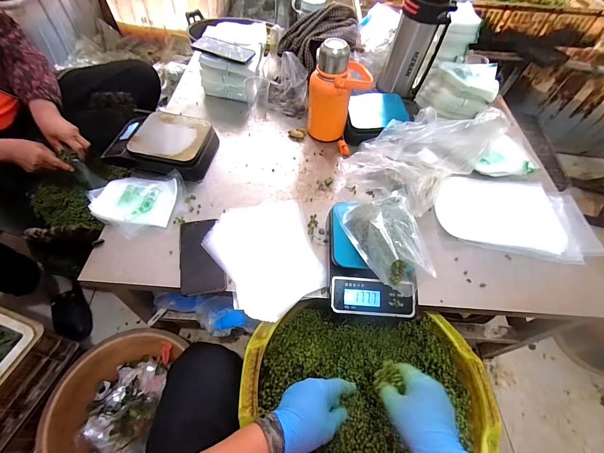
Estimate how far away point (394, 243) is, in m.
0.460
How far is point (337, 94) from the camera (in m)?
0.655
